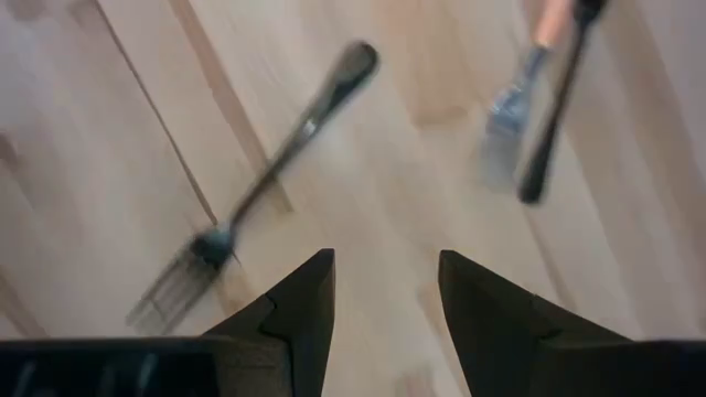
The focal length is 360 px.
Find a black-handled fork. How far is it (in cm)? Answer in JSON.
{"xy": [188, 277], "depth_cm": 21.5}
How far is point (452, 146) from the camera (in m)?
0.222
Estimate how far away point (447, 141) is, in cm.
22.2
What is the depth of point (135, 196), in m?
0.206
